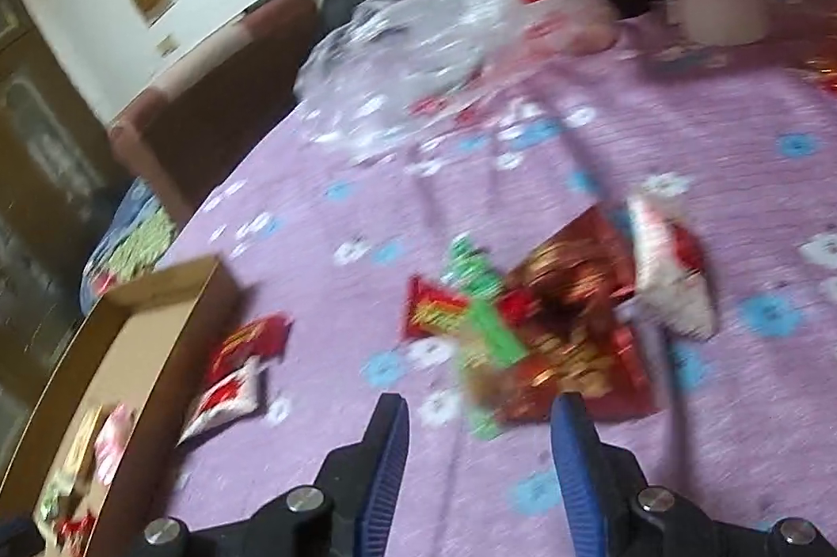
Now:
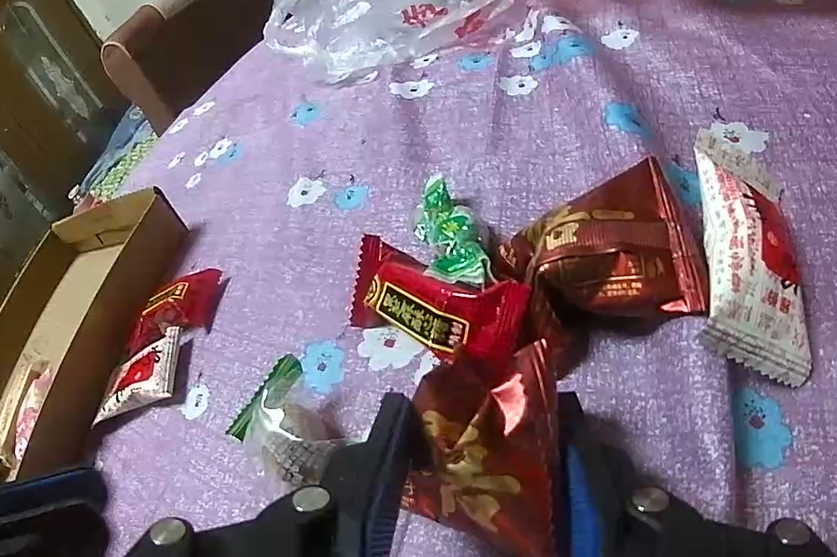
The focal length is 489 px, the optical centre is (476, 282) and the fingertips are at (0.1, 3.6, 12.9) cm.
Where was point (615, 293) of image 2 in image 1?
[582, 290]
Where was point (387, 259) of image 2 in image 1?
[427, 292]
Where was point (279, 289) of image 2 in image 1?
[339, 323]
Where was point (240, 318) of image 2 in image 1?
[309, 346]
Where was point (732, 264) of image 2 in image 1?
[651, 262]
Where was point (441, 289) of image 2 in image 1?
[471, 305]
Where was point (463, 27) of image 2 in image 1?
[460, 115]
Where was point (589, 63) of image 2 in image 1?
[557, 141]
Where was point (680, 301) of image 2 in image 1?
[620, 289]
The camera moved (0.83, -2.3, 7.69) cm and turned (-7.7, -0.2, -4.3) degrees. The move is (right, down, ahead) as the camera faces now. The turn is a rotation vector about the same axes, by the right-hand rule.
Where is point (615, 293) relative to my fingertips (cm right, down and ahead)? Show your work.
In image 1: (582, 290)
Lens distortion: small
Without the rotation = (582, 290) rotated by (7.7, 0.2, 4.3) degrees = (586, 232)
Disparity in y = 232 - 293 = -61 px
Pixels from centre = 232 - 282 = -50 px
Depth = (focal length * move down - pixels from centre * move ahead) / disparity = (489 * (-2.3) - (-50) * 7.69) / (-61) = (-1124.7 - (-384.5)) / (-61) = -740.2 / (-61) = 12.1 cm
Right of the camera ~ 3.6 cm
Down from the camera ~ 0.3 cm
From the fingertips = (right, down, depth) - fingertips = (3.6, 0.3, 12.1) - (0.1, 3.6, 12.9) = (3.5, -3.3, -0.8) cm
Between the fingers? no
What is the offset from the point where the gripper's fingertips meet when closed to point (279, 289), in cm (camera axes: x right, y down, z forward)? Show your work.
In image 1: (339, 323)
Lens distortion: too large to triangulate
Estimated depth ~ 20.9 cm
Right of the camera ~ -8.9 cm
Down from the camera ~ 0.3 cm
From the fingertips = (right, down, depth) - fingertips = (-8.9, 0.3, 20.9) - (0.1, 3.6, 12.9) = (-9.0, -3.3, 8.0) cm
Between the fingers? no
